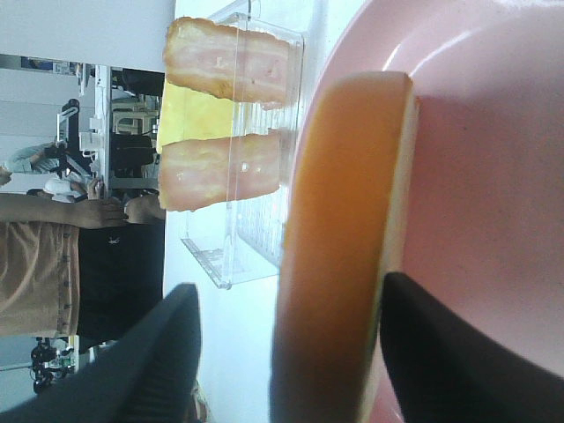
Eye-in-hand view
1. Report x, y, z in m for the bacon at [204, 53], relative to the camera, with axes x right, y up, z backward.
(-0.047, 0.086, -0.268)
2. What is the position of the bread slice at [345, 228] in m, measured from the camera along the axes x right, y up, z backward?
(0.014, -0.008, -0.100)
